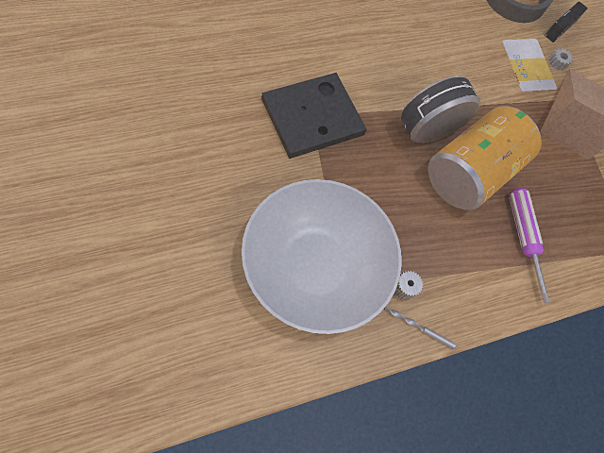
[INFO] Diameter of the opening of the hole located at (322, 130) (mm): 12 millimetres
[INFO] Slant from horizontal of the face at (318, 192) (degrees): 58 degrees
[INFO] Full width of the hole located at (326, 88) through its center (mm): 20 millimetres
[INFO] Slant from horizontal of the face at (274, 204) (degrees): 61 degrees
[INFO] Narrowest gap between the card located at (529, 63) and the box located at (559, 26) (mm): 16 millimetres
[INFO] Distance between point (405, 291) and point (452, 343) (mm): 73 millimetres
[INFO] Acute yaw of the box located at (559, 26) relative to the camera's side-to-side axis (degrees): 44 degrees
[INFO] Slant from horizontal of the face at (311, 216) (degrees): 36 degrees
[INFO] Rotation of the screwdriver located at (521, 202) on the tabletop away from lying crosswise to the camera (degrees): 86 degrees
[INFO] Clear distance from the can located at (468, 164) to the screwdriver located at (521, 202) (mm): 17 millimetres
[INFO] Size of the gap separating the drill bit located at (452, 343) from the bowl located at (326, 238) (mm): 24 millimetres
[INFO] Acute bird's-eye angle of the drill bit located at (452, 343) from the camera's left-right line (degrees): 28 degrees
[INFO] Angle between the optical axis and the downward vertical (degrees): 23 degrees
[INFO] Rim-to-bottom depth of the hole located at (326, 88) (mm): 7 millimetres
